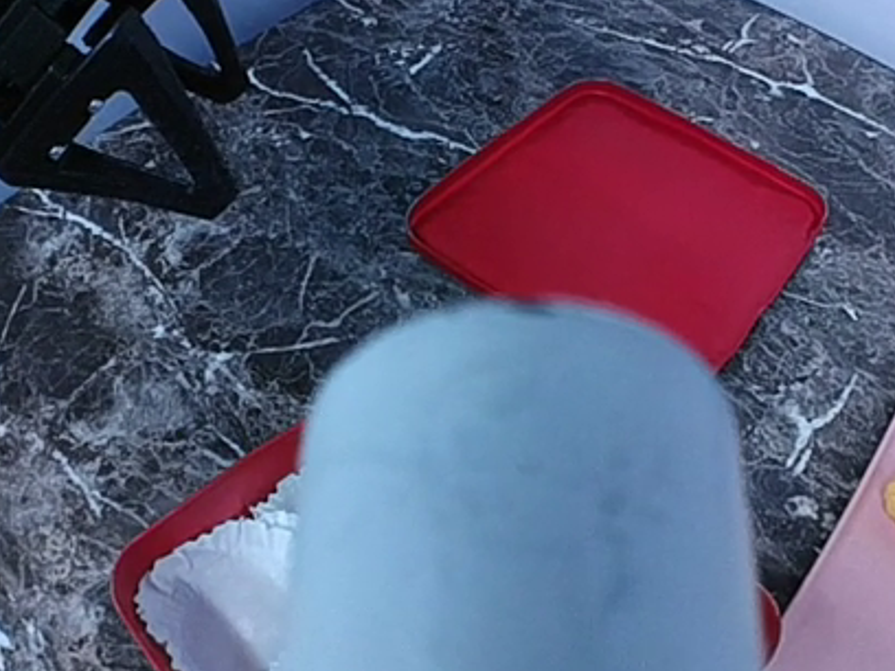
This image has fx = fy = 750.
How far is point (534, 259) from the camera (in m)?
0.399
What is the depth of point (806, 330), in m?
0.376
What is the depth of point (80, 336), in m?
0.364
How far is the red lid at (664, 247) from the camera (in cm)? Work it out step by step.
Actual size ≈ 18.7 cm
Edges: (483, 151), (768, 303)
Size in pixels = √((768 − 483)² + (303 − 151)²) = 323 px
Depth = focal length × actual size / size in pixels = 750 × 18.7 / 323 = 43.4 cm
